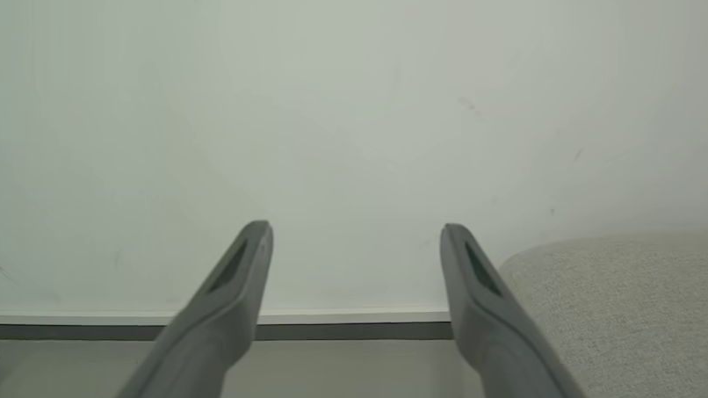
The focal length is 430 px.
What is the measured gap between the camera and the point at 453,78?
0.616m

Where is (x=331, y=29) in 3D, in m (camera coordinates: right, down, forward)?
(-0.032, -0.237, 0.606)

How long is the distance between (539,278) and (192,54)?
0.555 metres

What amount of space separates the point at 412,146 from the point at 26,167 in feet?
2.164

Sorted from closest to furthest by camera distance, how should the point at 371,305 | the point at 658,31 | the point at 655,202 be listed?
the point at 658,31, the point at 655,202, the point at 371,305

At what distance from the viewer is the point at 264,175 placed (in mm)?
706

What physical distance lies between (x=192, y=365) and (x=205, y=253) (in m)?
0.747

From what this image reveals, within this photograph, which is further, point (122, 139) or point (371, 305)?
point (371, 305)

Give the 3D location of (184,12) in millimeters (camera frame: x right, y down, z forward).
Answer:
(-241, -264, 615)

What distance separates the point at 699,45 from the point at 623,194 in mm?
229

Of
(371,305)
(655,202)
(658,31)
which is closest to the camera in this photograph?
(658,31)

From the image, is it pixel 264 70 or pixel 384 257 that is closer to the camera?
pixel 264 70

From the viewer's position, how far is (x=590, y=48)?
0.580m

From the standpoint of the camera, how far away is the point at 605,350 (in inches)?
11.92

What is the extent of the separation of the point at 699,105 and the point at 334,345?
2.318ft

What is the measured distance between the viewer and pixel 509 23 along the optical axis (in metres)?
0.579

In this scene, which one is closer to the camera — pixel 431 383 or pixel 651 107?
pixel 651 107

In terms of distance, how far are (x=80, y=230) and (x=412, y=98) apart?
637 millimetres

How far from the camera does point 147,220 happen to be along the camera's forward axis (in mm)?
761

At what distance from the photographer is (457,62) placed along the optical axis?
60.6 cm

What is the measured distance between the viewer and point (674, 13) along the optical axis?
0.550 metres

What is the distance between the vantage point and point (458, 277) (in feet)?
0.309

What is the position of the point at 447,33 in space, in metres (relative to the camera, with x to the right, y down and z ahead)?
(0.128, -0.227, 0.593)
